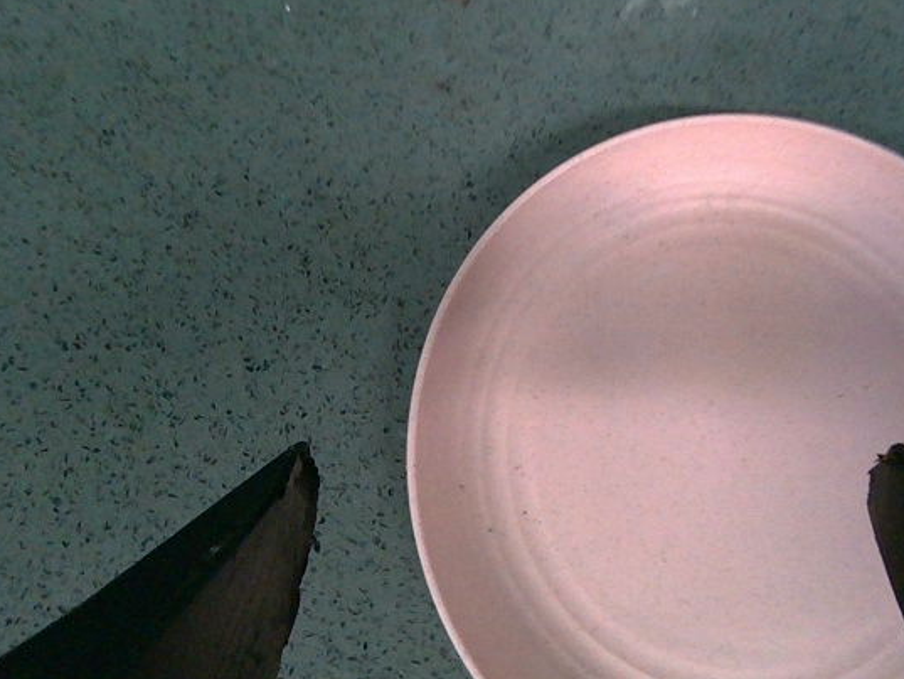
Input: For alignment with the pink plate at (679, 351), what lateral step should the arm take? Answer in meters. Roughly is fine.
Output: right: 0.04 meters
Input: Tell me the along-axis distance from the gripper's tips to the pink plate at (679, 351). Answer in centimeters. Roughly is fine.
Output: 12 centimeters
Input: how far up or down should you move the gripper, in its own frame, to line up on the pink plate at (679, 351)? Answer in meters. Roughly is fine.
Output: down: 0.06 meters
